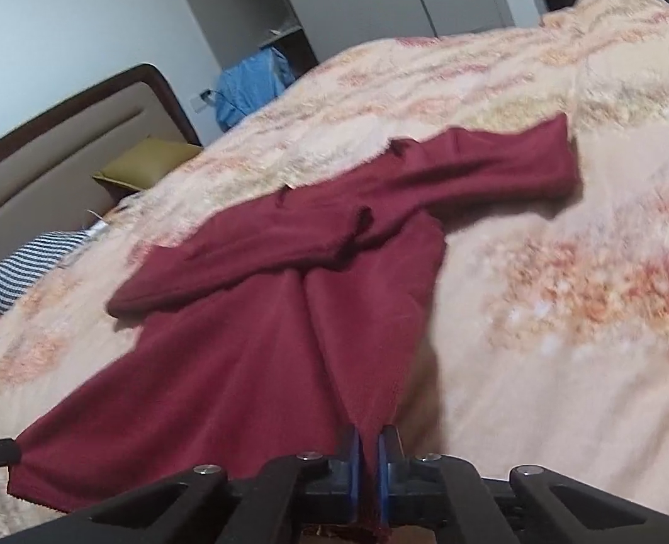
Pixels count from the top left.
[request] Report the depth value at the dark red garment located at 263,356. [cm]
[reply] Approximately 30 cm
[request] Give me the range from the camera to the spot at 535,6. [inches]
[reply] Approximately 90 in
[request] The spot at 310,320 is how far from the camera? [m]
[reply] Approximately 0.32 m
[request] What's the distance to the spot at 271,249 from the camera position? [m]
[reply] Approximately 0.45 m
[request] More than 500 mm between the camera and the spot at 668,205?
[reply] No
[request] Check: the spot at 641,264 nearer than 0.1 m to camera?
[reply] No
